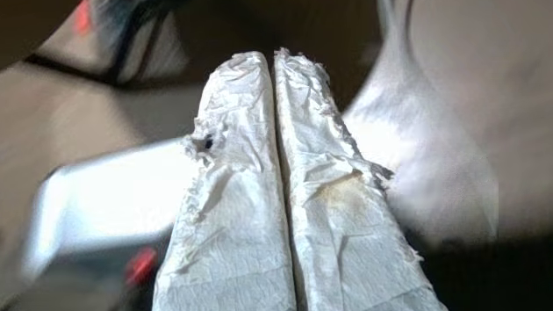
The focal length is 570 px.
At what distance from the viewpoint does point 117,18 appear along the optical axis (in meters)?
0.920

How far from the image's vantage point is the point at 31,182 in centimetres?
99.8

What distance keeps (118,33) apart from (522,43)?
608 millimetres

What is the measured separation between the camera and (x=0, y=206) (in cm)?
102.3

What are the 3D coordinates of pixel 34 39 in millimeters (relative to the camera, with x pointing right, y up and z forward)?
(-188, 90, 416)

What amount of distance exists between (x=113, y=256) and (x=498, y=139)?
1.593ft

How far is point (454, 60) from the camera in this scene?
73.7cm

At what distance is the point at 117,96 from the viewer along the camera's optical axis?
92.7 cm

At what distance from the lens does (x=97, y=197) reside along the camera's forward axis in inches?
24.79

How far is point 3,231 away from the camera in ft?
3.345

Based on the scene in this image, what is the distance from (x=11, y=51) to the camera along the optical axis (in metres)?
0.413

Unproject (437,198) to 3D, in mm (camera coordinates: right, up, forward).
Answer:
(208, -55, 771)

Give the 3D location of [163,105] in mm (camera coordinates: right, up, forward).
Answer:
(-183, 79, 893)

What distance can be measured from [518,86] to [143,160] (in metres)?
0.460

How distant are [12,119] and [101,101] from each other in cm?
21.0

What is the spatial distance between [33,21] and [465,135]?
0.549 m

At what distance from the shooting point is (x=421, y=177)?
0.774 metres
